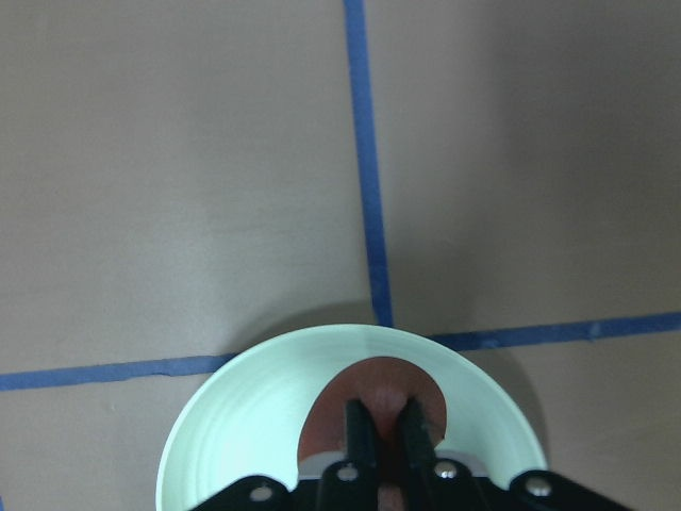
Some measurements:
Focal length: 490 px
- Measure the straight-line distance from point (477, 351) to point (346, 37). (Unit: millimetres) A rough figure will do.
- 172 millimeters
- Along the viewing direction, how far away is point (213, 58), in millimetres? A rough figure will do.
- Around 246 millimeters.
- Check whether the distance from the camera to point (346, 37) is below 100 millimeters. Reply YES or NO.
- NO.
